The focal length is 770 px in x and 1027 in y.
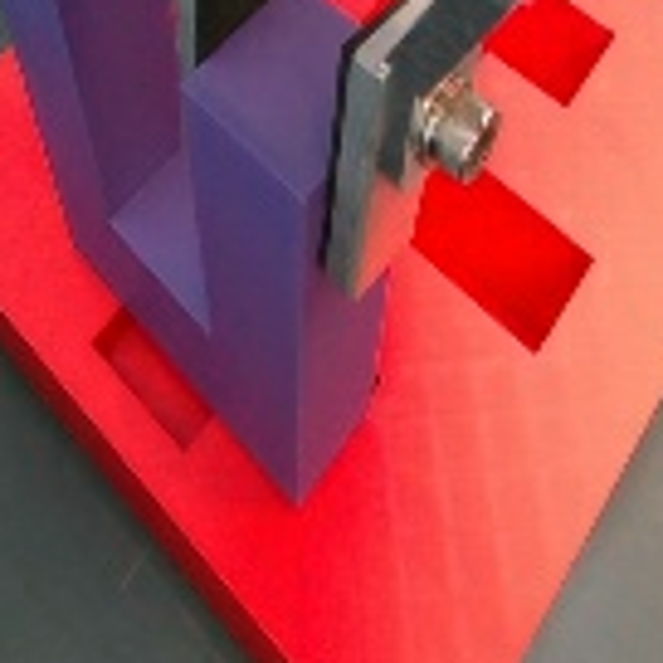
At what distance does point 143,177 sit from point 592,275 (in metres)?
0.137

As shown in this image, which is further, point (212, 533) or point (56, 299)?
point (56, 299)

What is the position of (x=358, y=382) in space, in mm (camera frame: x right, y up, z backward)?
(6, -10, -200)

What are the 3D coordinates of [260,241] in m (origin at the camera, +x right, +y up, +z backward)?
(-0.014, 0.013, -0.145)

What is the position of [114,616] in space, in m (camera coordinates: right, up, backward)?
(-0.073, -0.072, -0.249)

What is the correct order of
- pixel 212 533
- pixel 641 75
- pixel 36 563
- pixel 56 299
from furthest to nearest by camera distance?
pixel 641 75, pixel 36 563, pixel 56 299, pixel 212 533

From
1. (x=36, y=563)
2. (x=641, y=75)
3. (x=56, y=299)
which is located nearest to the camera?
(x=56, y=299)

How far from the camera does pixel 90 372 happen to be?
0.224 metres

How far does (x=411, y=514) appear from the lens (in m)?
0.213

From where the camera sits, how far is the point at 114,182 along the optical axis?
0.201 metres

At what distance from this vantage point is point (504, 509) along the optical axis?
8.45 inches

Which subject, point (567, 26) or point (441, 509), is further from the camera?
point (567, 26)

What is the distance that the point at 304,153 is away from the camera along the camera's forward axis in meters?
0.130

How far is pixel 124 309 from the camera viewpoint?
235 mm

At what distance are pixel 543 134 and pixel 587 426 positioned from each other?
0.263ft

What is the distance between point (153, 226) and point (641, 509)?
18.0 centimetres

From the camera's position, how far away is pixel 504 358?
0.232 m

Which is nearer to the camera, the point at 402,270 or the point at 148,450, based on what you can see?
the point at 148,450

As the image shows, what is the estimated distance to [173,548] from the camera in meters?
0.237

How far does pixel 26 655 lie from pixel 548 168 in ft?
0.688

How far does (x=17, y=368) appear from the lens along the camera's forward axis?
28.2 centimetres

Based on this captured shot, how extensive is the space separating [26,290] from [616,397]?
7.06 inches

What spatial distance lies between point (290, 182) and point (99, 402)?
116 millimetres
